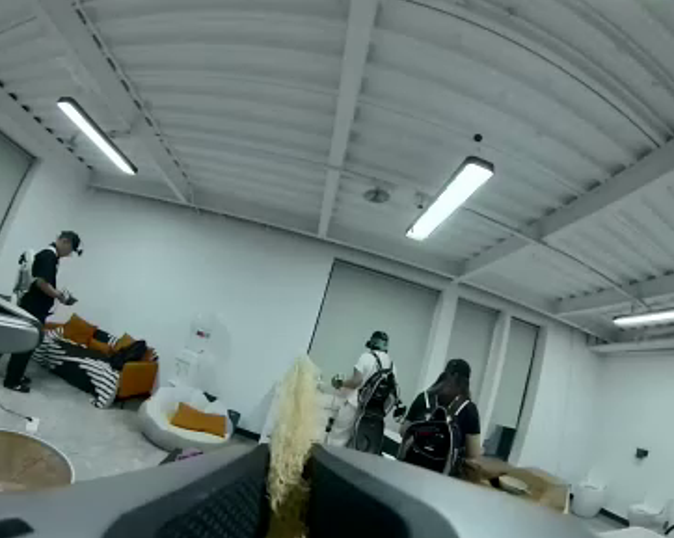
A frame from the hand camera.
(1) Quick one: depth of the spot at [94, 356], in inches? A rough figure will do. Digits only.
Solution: 96
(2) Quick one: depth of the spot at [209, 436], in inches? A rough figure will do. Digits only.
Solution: 87
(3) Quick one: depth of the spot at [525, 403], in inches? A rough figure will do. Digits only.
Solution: 146
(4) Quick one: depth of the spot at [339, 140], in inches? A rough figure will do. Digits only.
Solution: 79
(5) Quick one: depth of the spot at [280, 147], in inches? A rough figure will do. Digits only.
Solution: 97
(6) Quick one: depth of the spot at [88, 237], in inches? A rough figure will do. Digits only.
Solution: 129
